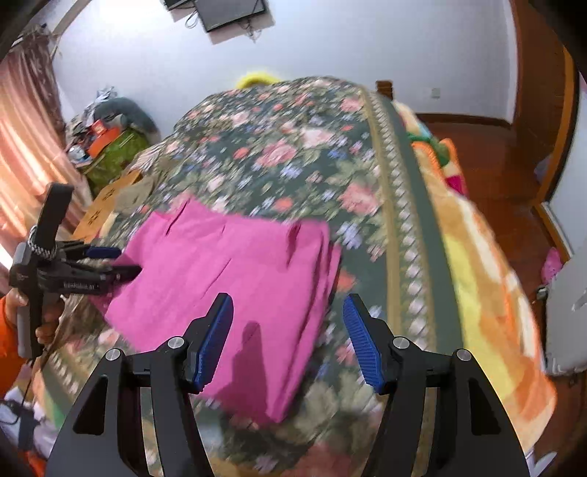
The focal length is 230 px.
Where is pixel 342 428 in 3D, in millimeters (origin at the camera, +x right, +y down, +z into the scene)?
(37, 126, 113)

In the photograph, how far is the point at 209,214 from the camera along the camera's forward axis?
24.8cm

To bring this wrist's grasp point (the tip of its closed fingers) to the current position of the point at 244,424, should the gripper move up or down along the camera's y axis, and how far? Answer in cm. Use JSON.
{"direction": "down", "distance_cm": 8.2}

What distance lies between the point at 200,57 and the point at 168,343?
1691 millimetres

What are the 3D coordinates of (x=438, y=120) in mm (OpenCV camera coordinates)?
(1187, -966, 1282)

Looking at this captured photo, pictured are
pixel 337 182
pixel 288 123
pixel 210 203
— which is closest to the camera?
pixel 337 182

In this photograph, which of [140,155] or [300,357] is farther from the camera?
[140,155]

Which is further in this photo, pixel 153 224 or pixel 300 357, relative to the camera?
pixel 153 224

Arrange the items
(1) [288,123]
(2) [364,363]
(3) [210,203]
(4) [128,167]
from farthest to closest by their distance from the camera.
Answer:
1. (4) [128,167]
2. (1) [288,123]
3. (3) [210,203]
4. (2) [364,363]

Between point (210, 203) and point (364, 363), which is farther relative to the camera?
point (210, 203)

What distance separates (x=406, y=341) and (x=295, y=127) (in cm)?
38.3

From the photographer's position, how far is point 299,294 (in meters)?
0.16

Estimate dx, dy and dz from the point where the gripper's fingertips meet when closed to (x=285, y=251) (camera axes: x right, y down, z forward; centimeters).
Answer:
(-0.2, -3.0, 5.4)

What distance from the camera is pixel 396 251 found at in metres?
0.20

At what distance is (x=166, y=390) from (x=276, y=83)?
34.51 inches

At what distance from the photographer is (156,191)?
371 millimetres

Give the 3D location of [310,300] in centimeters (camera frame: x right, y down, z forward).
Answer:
(1.6, 4.0, 15.4)

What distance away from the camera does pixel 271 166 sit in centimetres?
32.8

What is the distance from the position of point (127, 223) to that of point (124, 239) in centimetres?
5.6

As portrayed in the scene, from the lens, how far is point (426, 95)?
1157 millimetres

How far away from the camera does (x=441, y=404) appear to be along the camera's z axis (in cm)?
5.0

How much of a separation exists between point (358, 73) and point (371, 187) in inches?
55.41

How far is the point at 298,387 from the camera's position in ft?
0.45

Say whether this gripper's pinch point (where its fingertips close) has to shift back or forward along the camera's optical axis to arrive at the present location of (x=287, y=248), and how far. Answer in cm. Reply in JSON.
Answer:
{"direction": "forward", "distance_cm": 5.4}

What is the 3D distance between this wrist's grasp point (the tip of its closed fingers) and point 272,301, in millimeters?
32

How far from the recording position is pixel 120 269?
202 millimetres

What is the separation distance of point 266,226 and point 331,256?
2.55 inches
